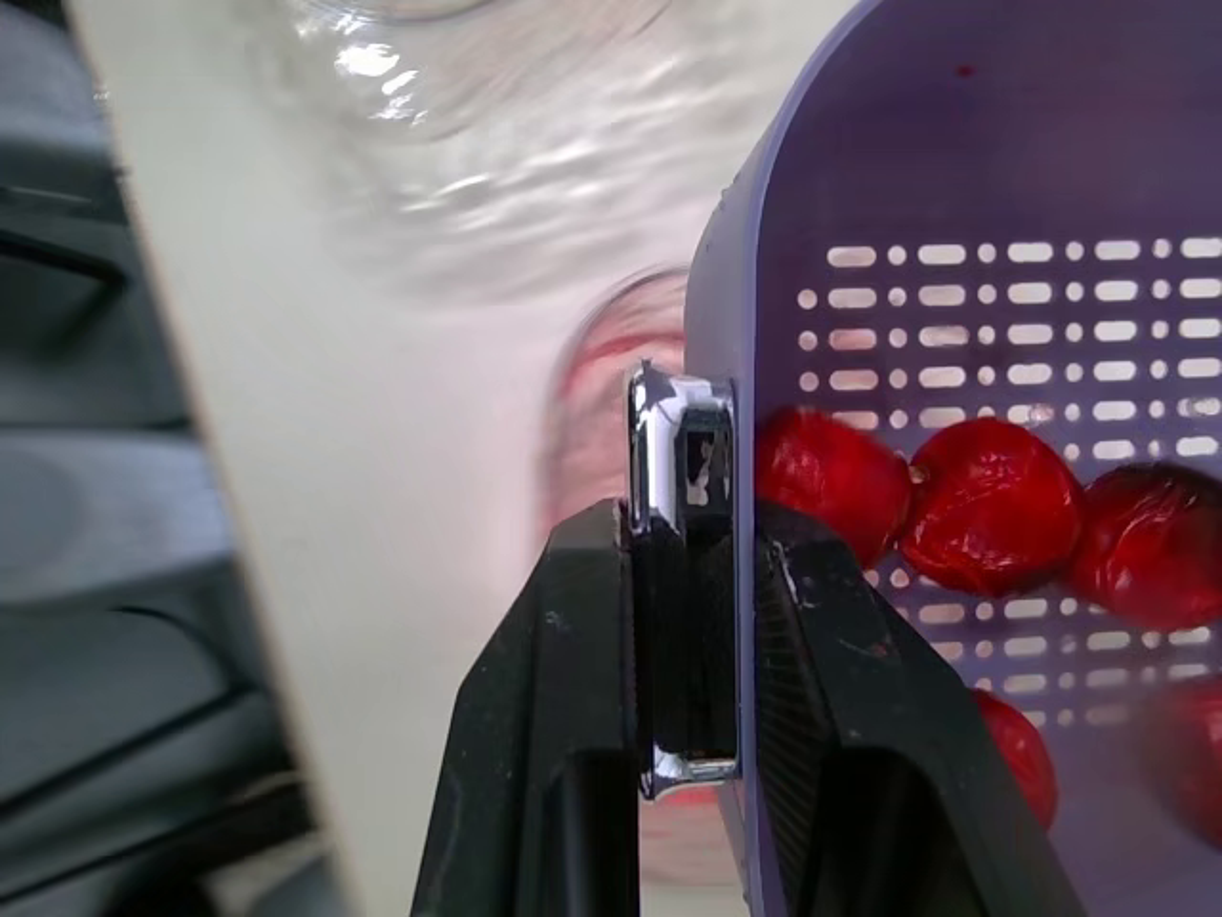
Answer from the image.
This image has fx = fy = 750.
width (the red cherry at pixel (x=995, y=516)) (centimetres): 2.9
